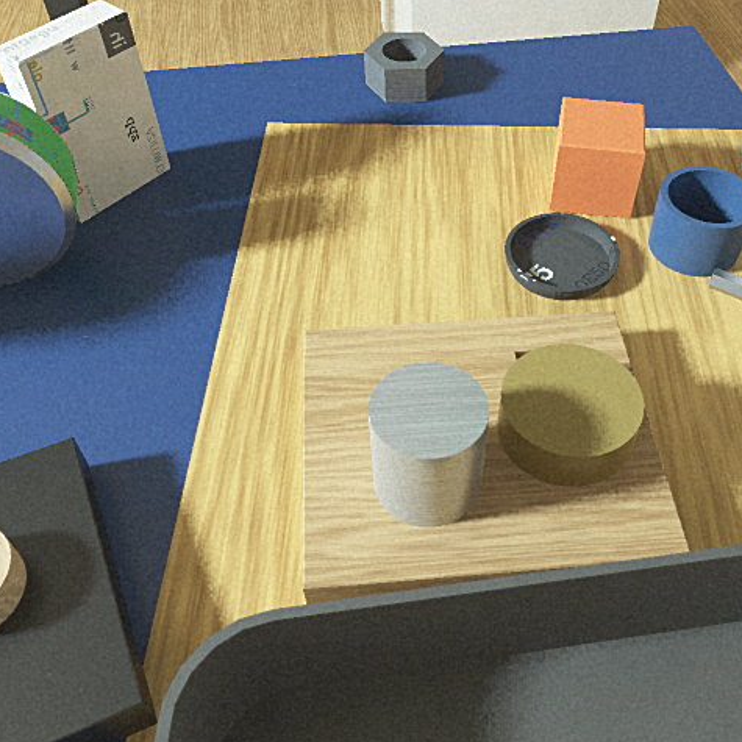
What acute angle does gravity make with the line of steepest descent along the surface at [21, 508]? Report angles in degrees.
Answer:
90°
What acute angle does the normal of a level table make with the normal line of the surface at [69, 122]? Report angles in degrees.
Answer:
90°
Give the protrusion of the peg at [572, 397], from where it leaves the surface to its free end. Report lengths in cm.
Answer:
2cm
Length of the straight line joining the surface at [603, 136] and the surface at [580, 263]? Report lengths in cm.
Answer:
6cm
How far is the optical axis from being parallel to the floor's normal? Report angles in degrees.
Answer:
40°
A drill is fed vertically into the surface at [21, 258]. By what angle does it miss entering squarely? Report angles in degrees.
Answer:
90°
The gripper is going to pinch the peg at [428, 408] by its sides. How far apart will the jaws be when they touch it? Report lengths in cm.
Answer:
4cm
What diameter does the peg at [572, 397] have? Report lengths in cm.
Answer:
5cm
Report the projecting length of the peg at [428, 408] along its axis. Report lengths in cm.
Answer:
4cm
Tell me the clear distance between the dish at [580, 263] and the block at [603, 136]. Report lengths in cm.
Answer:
1cm
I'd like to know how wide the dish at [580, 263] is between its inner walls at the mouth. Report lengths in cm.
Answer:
5cm
